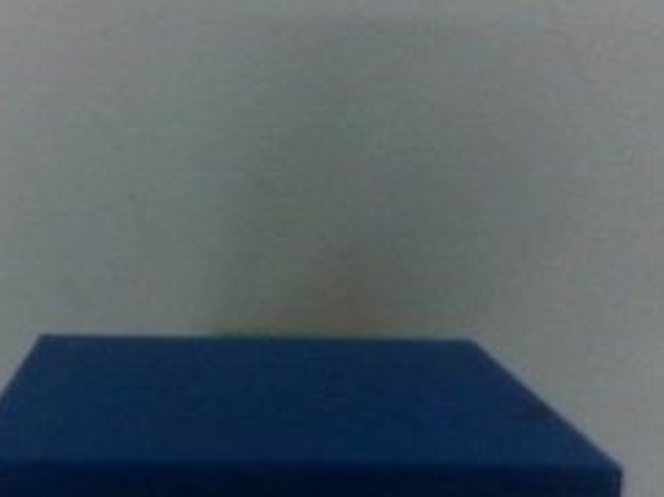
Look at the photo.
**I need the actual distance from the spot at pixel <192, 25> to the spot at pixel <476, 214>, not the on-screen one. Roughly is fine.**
roughly 9 centimetres

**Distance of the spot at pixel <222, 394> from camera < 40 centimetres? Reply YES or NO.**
YES

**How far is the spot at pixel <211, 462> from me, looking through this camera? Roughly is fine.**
roughly 11 centimetres

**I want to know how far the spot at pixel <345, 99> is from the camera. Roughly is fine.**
roughly 33 centimetres

